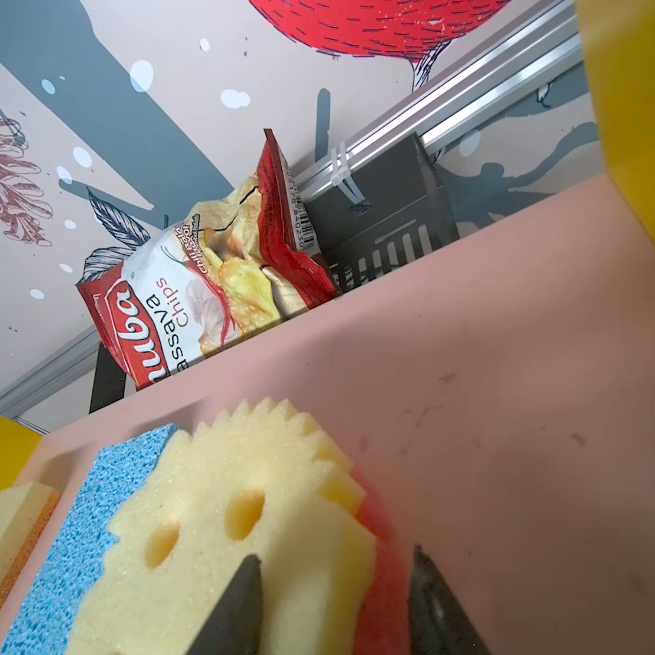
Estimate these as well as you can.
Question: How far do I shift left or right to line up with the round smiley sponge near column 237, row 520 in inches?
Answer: 1.1 in to the left

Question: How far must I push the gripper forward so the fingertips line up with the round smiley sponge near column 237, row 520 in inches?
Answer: roughly 0.8 in

